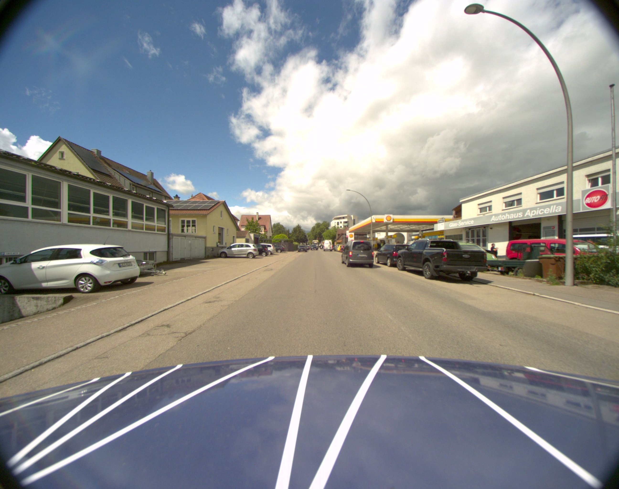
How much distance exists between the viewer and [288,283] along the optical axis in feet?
31.0

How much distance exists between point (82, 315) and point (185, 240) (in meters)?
14.2

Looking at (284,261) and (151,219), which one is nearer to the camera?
(151,219)

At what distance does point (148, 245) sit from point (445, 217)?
37952 mm

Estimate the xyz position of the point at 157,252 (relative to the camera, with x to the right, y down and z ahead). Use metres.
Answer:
(-10.82, 0.35, 15.39)

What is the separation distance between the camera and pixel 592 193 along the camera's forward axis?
14.0m

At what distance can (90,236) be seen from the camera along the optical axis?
1067 cm

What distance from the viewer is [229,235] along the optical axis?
1093 inches

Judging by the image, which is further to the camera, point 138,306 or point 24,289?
point 24,289

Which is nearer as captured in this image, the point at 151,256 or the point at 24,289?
the point at 24,289

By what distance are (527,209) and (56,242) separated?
1254 inches

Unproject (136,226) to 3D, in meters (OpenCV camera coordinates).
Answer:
(-12.13, -1.41, 15.10)

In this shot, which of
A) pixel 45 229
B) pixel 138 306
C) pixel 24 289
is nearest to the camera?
pixel 138 306

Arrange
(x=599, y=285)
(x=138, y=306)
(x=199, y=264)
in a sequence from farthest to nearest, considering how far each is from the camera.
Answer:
(x=199, y=264), (x=599, y=285), (x=138, y=306)

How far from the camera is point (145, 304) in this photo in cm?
620

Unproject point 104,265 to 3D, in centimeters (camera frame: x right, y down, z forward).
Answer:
(-660, 61, 695)

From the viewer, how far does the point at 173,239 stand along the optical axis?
1673cm

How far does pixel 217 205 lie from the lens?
940 inches

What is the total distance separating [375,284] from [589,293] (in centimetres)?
677

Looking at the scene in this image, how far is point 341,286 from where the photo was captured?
8587 mm

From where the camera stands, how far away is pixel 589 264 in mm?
7744

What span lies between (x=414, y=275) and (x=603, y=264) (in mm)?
6437

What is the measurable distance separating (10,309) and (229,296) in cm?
573
